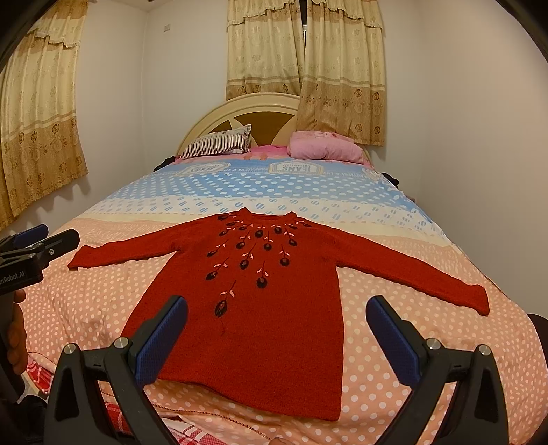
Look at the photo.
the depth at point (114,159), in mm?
Point (114,159) sits about 1719 mm away.
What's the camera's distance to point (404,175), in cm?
Estimated at 191.4 cm.
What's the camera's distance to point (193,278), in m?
Close to 0.392 m.
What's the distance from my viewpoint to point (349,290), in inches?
It's roughly 14.3 in from the lens.
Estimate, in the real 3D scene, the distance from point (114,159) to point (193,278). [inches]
Roughly 84.8 in.
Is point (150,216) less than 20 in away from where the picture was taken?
no
